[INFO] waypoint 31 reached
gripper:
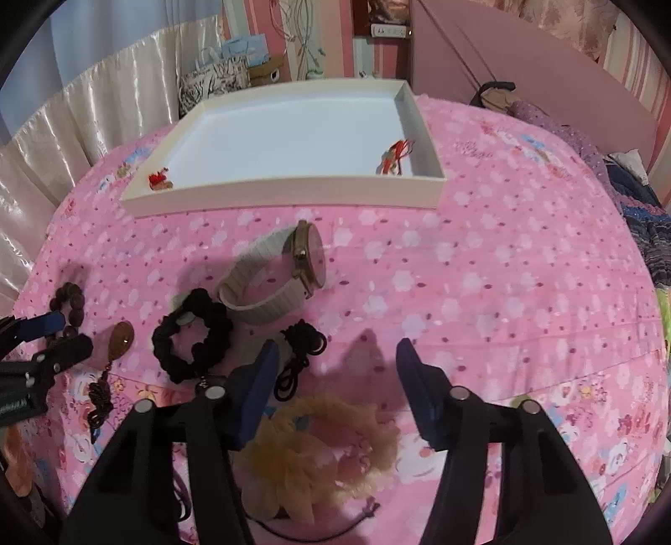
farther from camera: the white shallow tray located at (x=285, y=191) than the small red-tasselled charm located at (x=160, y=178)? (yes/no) no
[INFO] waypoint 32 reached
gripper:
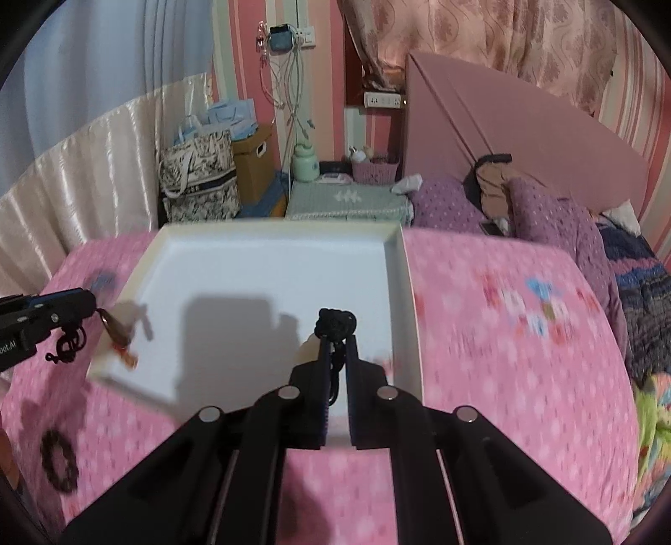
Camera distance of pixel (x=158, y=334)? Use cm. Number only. 24
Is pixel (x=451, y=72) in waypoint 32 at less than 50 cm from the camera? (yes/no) no
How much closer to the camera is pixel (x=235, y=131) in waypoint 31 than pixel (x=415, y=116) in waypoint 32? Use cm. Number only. 49
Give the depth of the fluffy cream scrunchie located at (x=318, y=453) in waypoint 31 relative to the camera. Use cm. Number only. 9
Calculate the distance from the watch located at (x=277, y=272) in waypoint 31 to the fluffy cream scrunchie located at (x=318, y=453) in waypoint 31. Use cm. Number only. 13
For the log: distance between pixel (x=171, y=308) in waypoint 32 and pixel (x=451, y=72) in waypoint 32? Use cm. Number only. 110
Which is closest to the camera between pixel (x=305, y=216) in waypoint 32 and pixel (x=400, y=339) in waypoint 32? pixel (x=400, y=339) in waypoint 32
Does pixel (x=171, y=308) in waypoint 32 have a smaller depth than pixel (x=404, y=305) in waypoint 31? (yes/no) no
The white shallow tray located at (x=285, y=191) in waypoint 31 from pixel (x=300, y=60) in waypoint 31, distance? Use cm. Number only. 111
